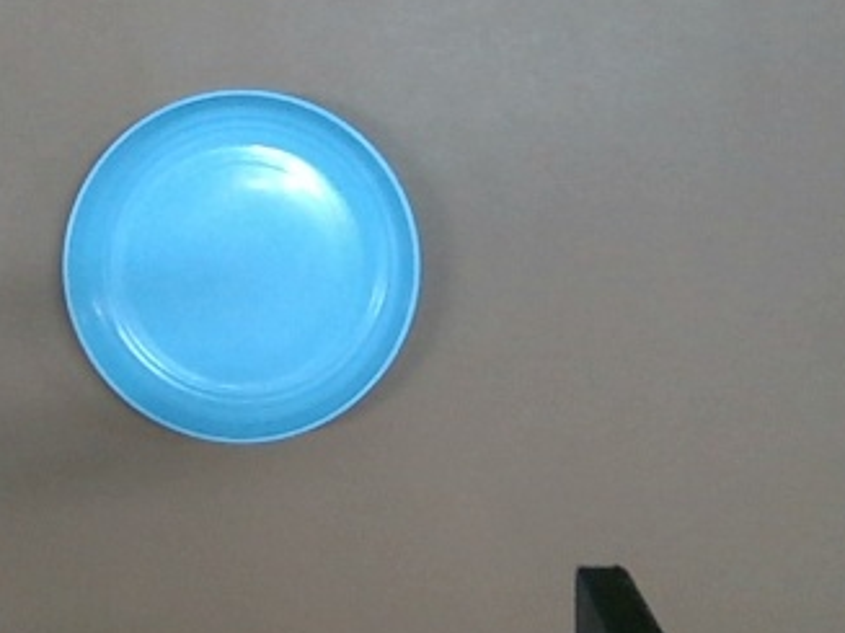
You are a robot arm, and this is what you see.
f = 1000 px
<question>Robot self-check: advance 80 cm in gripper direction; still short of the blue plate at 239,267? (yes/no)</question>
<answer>No</answer>
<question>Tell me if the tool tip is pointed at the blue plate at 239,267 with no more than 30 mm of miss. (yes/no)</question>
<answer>No</answer>
